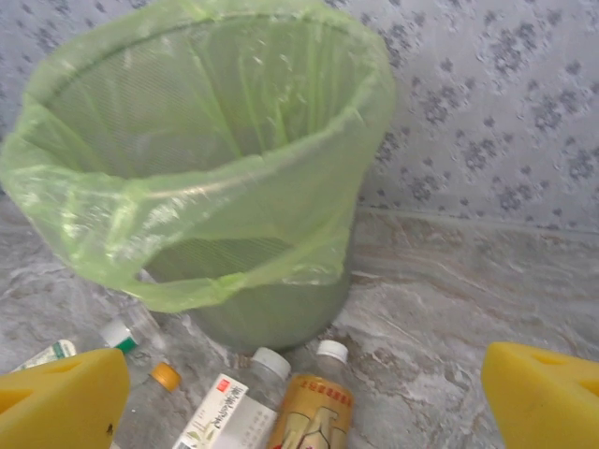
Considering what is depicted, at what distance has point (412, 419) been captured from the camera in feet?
1.163

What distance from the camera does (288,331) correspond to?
37.0 cm

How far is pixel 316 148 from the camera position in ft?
0.653

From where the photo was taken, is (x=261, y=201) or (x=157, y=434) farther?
(x=157, y=434)

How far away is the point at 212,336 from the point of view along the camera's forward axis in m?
0.413

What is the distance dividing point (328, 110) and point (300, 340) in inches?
9.59

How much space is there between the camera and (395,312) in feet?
1.410

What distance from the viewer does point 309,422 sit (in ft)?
1.002

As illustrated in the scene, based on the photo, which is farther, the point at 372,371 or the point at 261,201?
the point at 372,371

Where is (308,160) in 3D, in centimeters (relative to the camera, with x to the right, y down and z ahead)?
(0.4, -3.5, 20.0)

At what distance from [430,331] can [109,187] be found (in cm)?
35.8

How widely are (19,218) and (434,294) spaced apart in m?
0.675

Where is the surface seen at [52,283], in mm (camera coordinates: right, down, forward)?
(-354, 84, 517)

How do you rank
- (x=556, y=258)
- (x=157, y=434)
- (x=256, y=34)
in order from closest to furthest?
(x=256, y=34) < (x=157, y=434) < (x=556, y=258)

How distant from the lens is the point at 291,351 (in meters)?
0.410

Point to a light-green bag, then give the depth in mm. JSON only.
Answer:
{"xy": [215, 201], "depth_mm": 178}

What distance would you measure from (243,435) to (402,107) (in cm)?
39.6

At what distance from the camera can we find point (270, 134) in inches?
16.17
